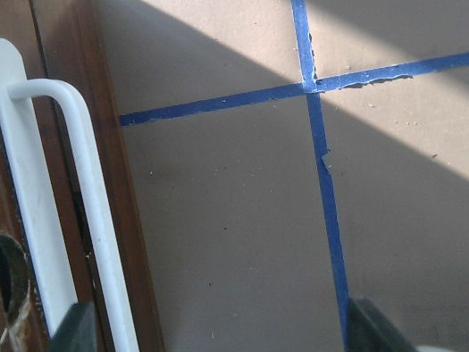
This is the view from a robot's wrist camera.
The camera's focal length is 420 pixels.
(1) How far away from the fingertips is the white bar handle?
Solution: ~128 mm.
